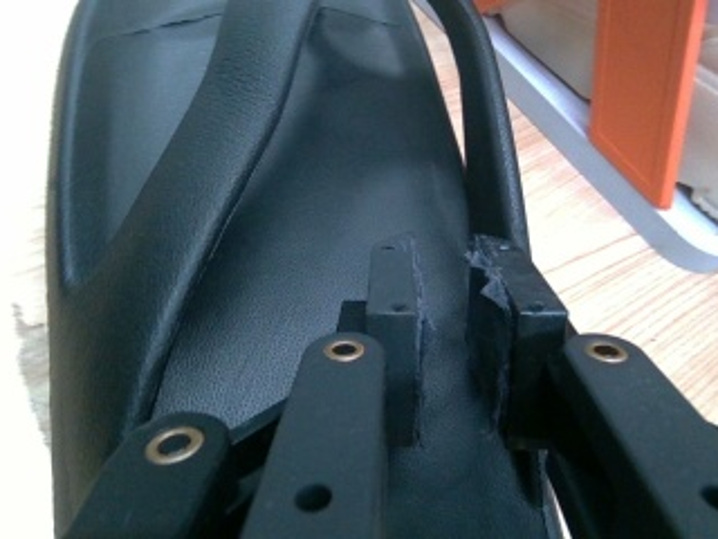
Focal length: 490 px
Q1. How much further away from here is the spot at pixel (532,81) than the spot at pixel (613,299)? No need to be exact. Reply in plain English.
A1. 3 centimeters farther.

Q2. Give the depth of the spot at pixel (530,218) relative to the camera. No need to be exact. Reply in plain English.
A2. Around 17 centimeters.

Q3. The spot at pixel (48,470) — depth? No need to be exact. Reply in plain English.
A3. Roughly 11 centimeters.

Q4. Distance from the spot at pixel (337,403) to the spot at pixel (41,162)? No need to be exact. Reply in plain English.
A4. Close to 12 centimeters.

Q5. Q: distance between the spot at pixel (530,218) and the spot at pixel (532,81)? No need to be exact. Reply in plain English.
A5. About 6 centimeters apart.

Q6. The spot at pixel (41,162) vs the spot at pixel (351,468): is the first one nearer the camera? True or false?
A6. False.

